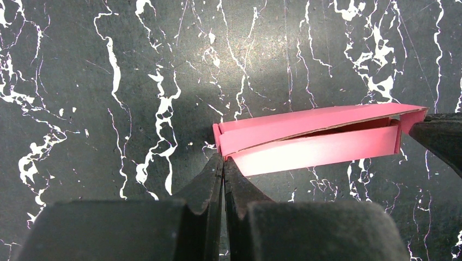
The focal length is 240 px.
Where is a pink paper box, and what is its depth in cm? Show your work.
Position in the image: (291, 141)
Endpoints: (218, 151), (420, 121)
Apparent span = √((420 - 218)² + (151 - 121)²) = 204 px
True span ≈ 12.6 cm
Distance from the camera = focal length · true span / apparent span = 240 · 12.6 / 204 = 14.8 cm
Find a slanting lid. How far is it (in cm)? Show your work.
Position in the image: (245, 133)
Endpoints: (219, 140), (414, 105)
Apparent span = √((414 - 219)² + (140 - 105)²) = 198 px
True span ≈ 12.5 cm
Distance from the camera = focal length · true span / apparent span = 240 · 12.5 / 198 = 15.2 cm
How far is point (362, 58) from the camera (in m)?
0.23
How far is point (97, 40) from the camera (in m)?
0.21
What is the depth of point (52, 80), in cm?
20.9
